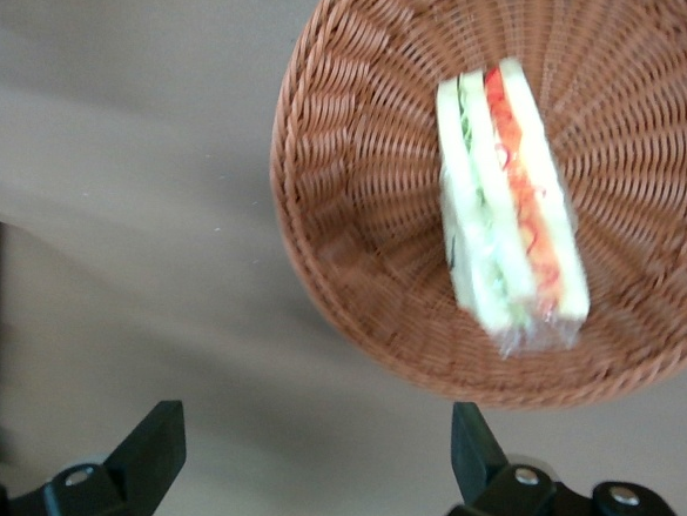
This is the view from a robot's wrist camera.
Operator: Find the distance between the basket at (x=352, y=210) and the camera. (Unit: cm) Leave out the unit.
Robot: 30.5
Operator: From the camera, how far is the point at (x=537, y=54), in cm? Leave out the unit.
Robot: 26.2
Operator: camera to the point at (x=475, y=35) distance pls
(Unit: cm) Leave out the unit.
Robot: 26.4
Operator: How far back from the point at (x=312, y=19) is the point at (x=52, y=255) along the optical axis, in cm? Leave out the unit.
Robot: 12.9
Operator: Tell me the distance from the camera to the sandwich at (x=511, y=210). (Unit: cm) Leave out the unit.
Robot: 21.0
